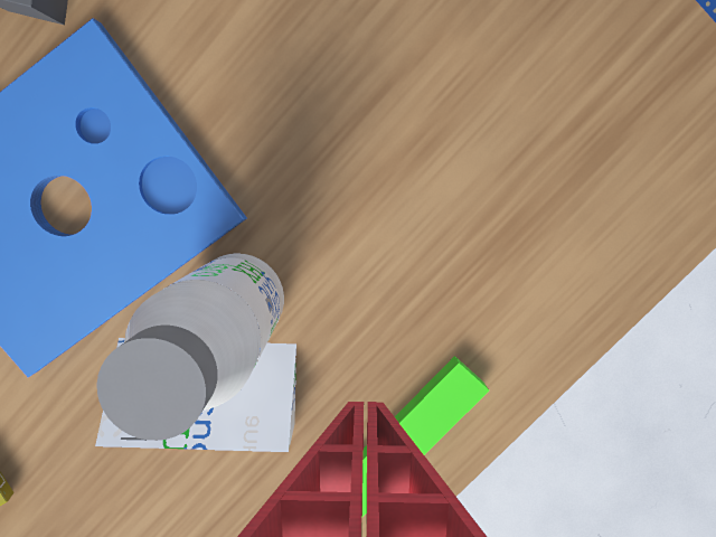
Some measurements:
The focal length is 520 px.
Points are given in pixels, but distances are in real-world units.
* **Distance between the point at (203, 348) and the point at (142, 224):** 4 in
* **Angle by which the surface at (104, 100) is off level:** 0 deg
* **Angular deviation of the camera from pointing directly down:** 10 deg
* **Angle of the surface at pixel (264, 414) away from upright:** 57 deg
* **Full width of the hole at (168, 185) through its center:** 1 in
